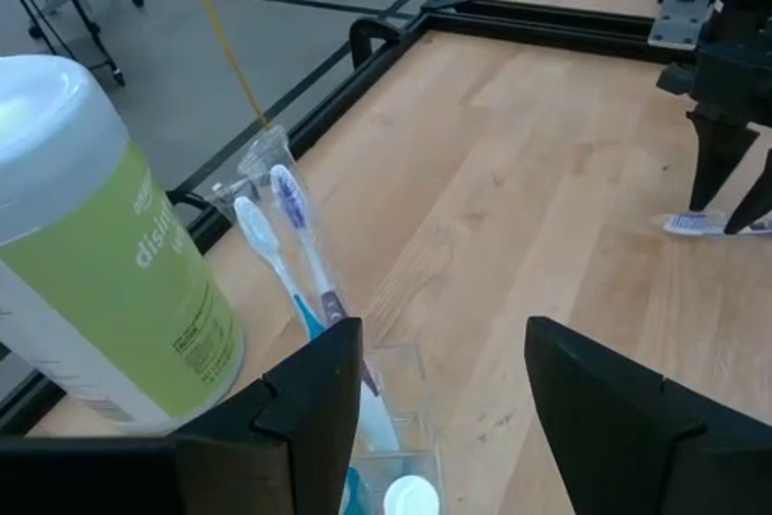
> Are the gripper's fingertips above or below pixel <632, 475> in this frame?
Above
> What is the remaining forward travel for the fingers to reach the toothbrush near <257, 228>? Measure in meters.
Around 0.118 m
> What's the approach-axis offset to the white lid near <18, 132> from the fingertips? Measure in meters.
Around 0.093 m
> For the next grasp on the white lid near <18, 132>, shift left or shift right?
Left
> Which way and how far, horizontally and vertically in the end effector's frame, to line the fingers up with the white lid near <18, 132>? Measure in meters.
0.156 m to the left, 0.034 m up
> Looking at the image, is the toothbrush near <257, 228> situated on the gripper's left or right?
Left
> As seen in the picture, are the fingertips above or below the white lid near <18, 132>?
Below
